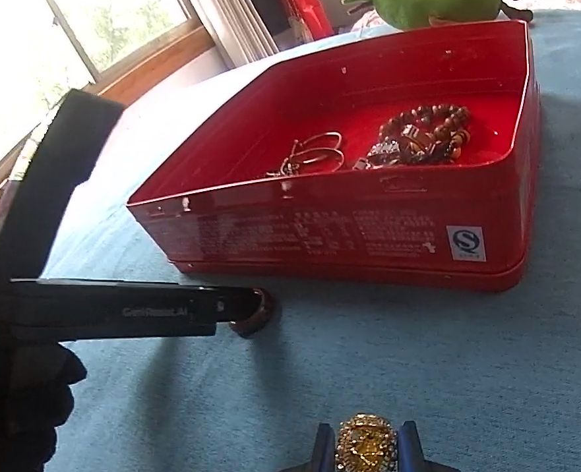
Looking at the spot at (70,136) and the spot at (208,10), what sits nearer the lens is the spot at (70,136).
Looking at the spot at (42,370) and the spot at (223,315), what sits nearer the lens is the spot at (42,370).
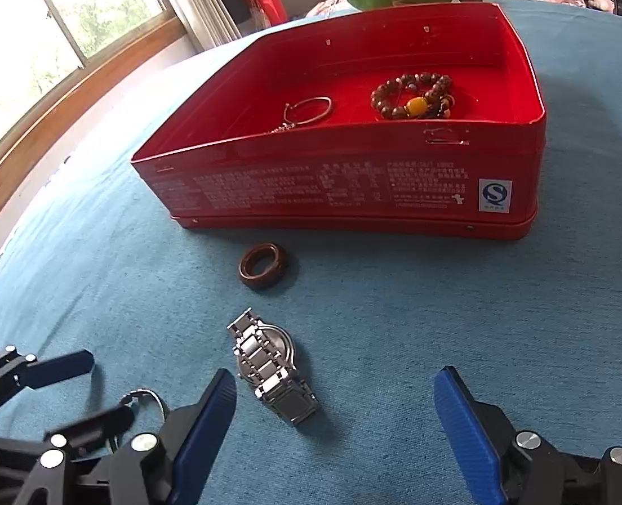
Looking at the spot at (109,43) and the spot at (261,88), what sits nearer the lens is the spot at (261,88).
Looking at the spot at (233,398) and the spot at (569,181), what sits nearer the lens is the spot at (233,398).
